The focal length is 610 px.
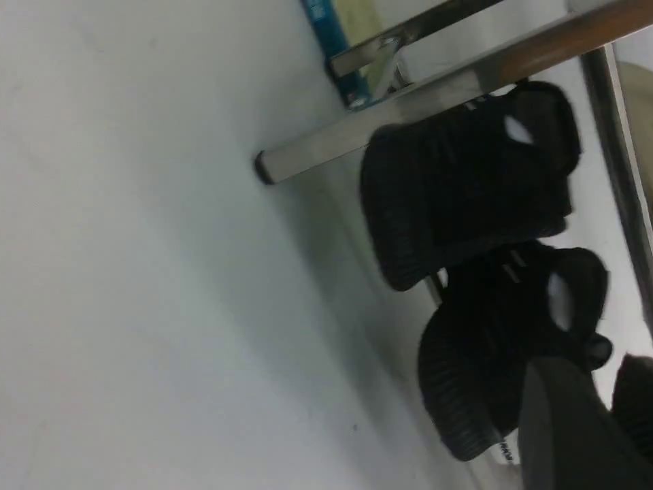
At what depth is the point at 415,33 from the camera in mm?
573

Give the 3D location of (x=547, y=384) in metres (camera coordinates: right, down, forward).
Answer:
(0.037, 0.023, 0.101)

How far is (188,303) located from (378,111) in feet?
0.54

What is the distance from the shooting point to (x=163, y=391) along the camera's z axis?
0.27 m

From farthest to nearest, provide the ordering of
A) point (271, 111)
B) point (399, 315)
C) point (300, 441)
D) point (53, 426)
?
point (399, 315) > point (271, 111) > point (300, 441) > point (53, 426)

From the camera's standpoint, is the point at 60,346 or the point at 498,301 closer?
the point at 60,346

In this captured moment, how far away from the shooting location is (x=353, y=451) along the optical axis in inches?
16.64

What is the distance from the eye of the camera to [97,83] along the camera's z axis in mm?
290

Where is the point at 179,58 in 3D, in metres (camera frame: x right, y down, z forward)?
(-0.086, -0.109, 0.367)

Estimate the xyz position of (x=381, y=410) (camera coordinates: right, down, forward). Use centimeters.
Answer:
(4.4, 13.2, 48.9)

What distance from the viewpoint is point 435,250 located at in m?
0.38

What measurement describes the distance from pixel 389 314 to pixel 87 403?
1.235 feet

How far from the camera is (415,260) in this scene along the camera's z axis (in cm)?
38.0

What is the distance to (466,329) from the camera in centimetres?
41.0

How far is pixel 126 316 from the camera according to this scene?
26.3 cm

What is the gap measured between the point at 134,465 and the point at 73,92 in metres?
0.16

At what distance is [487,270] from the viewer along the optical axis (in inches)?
16.86

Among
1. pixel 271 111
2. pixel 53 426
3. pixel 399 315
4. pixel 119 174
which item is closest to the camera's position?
pixel 53 426

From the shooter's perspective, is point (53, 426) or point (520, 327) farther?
point (520, 327)

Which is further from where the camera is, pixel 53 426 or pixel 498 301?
pixel 498 301

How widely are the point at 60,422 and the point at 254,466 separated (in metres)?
0.12

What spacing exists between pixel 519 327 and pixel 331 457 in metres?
0.15
